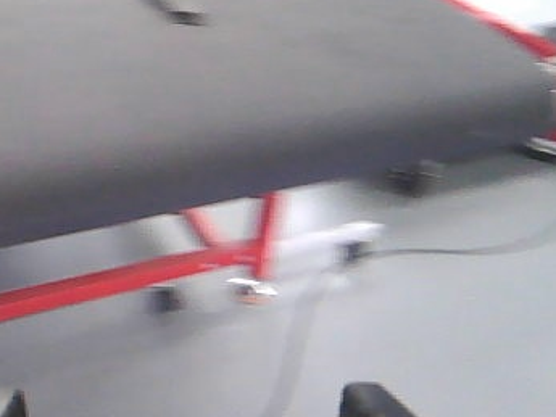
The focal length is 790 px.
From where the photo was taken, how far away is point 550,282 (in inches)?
78.73

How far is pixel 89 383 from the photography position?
149.4 centimetres

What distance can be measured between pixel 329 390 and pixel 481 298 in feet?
1.711

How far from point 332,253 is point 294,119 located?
47.42 inches

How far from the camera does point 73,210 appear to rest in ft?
2.235

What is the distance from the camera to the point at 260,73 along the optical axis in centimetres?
85.2

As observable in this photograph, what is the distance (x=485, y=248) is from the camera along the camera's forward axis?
2.092 meters

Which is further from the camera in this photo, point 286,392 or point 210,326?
point 210,326

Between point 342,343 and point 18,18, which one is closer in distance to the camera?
point 18,18

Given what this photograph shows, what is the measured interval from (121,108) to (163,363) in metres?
0.916

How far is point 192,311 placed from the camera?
171.4cm

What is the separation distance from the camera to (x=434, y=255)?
203.9 cm

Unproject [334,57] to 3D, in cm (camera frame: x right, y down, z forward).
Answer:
(6.1, -16.8, 90.7)

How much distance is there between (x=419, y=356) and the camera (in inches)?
67.15

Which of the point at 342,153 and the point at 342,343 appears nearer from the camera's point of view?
the point at 342,153

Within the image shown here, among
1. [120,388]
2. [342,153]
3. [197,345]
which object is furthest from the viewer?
[197,345]

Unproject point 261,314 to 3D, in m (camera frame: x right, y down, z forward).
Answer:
(-0.035, 0.233, 1.736)

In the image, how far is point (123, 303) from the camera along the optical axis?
67.27 inches

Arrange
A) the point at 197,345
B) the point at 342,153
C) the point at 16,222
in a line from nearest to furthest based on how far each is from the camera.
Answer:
the point at 16,222, the point at 342,153, the point at 197,345

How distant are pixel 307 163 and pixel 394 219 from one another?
4.578ft

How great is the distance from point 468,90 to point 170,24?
343 mm

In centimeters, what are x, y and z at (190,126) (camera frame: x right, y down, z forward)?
(-8.2, -7.7, 74.7)

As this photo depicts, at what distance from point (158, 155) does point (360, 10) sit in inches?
17.23
